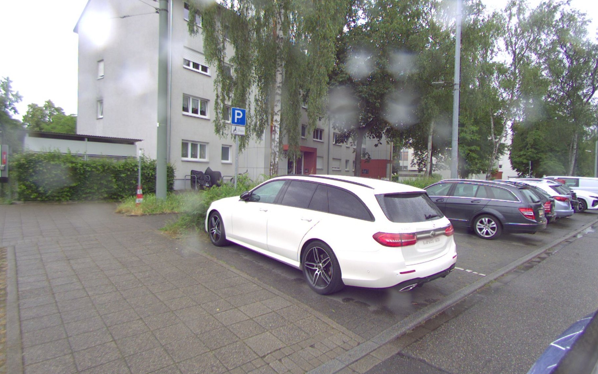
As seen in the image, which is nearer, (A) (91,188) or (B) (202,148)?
(A) (91,188)

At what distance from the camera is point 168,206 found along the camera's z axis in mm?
9967

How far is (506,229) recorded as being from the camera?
8209 mm

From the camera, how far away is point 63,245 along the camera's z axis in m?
5.76

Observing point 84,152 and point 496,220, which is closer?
point 496,220

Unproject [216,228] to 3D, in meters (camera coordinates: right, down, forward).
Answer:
(-1.66, 0.79, 6.55)

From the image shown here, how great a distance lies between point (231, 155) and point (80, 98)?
39.7 feet

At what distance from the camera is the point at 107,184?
40.1ft

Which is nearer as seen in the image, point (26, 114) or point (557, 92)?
point (557, 92)

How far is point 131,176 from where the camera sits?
12761 mm

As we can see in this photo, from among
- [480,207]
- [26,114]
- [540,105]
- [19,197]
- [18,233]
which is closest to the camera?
[18,233]

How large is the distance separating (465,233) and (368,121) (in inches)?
658

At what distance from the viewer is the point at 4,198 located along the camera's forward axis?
11790 mm

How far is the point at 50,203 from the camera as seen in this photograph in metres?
10.8

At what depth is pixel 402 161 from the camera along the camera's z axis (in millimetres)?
63730

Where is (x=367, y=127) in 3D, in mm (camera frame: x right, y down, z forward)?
(5077, -4265, 24161)

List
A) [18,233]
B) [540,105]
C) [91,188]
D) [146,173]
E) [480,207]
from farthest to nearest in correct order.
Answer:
[540,105]
[146,173]
[91,188]
[480,207]
[18,233]

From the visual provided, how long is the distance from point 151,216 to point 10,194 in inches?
236

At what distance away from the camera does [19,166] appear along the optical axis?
34.6 ft

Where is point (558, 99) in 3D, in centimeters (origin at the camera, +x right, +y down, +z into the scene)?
(2262, -732, 2847)

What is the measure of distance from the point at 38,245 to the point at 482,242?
9045mm

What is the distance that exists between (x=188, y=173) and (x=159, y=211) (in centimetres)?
1046

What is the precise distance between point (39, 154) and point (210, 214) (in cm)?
863
